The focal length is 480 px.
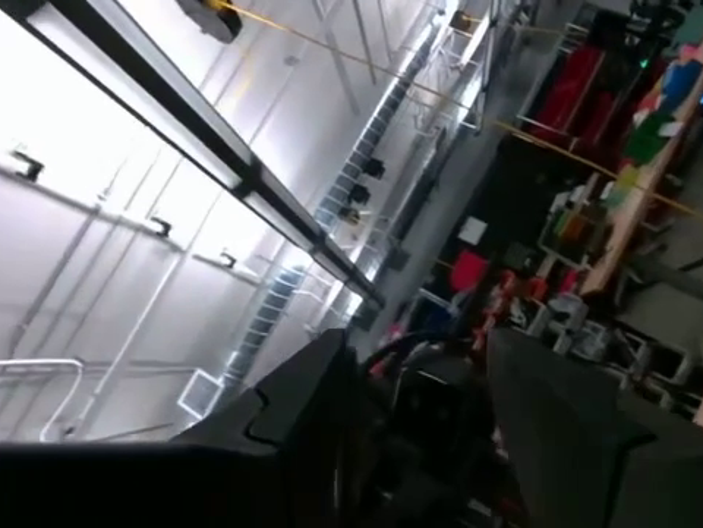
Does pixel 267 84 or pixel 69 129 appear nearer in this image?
pixel 69 129

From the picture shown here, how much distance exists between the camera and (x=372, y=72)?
4.294 metres

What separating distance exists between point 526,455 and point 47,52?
7.873 ft

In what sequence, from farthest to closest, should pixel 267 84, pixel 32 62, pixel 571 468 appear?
pixel 267 84 → pixel 32 62 → pixel 571 468

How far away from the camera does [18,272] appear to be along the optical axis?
234.4cm

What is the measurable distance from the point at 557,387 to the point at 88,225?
2873 mm

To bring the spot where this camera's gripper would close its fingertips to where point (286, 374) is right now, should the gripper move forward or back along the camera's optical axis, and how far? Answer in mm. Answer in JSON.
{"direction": "back", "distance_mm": 29}

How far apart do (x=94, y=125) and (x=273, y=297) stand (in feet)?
7.249

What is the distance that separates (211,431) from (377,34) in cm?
448.4

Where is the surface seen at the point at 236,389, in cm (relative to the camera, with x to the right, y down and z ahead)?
(-103.5, 113.1, 430.7)

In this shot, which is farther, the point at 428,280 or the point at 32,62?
the point at 428,280

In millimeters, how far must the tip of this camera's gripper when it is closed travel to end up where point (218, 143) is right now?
1920

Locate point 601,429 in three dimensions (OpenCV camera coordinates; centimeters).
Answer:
(3.3, 2.2, 6.1)

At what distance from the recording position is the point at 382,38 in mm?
4182

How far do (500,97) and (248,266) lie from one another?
3.104m

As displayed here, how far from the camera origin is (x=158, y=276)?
3.260m

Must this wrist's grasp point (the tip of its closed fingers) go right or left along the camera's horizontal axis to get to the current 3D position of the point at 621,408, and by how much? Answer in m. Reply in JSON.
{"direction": "right", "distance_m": 0.024}

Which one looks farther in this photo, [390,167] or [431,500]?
[390,167]

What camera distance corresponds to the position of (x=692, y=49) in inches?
94.22

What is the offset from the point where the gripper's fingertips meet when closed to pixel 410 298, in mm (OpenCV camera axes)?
(591, 330, 4680)

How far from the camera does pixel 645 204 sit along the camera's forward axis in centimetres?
200.9

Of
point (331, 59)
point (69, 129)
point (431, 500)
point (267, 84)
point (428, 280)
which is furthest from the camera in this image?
point (428, 280)

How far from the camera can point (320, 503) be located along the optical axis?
78 millimetres

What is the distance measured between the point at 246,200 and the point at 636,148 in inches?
74.66

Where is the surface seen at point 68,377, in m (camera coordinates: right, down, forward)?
(-1.742, 0.699, 2.955)

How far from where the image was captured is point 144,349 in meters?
3.421

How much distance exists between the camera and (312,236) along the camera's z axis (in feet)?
10.415
